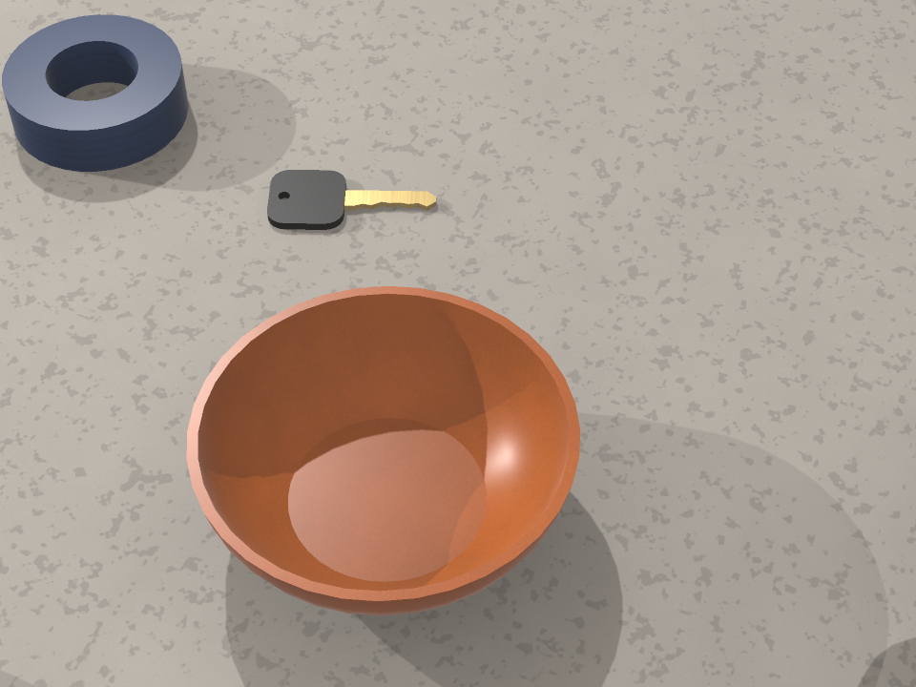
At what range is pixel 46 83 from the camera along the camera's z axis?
0.555 m

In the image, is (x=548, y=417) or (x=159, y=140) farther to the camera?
(x=159, y=140)

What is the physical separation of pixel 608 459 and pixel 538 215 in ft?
0.337

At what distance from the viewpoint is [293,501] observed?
1.512 feet

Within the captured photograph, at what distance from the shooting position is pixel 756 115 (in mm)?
574

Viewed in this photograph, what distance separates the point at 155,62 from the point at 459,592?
246mm

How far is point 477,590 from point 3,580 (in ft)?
0.444

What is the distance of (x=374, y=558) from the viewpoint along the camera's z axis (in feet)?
1.471

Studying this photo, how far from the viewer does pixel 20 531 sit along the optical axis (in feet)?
1.505

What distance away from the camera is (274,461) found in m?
0.465

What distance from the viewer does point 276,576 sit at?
40.8 cm

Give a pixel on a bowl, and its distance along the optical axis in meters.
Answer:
(384, 448), 0.473 meters

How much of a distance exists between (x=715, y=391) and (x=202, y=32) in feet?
0.801

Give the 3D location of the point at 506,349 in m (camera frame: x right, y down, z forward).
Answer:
(0.014, 0.002, 0.467)

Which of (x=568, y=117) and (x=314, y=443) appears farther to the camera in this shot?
(x=568, y=117)

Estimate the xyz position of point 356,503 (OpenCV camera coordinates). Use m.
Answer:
(-0.029, 0.046, 0.460)

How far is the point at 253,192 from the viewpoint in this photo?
54.8 centimetres
